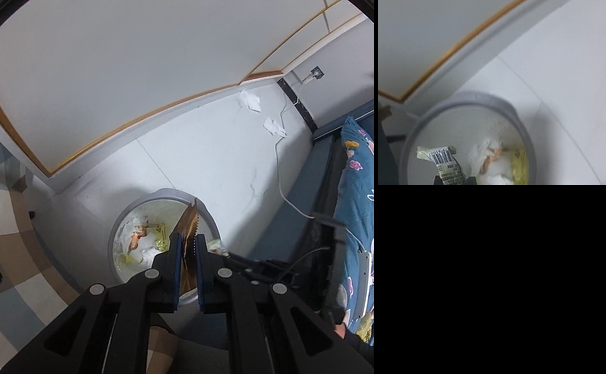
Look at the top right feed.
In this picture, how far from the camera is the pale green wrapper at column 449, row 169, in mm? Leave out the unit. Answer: 107
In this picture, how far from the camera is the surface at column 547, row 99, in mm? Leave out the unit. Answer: 420
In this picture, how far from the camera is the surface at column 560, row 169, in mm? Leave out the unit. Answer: 345
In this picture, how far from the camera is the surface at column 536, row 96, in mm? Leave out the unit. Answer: 433
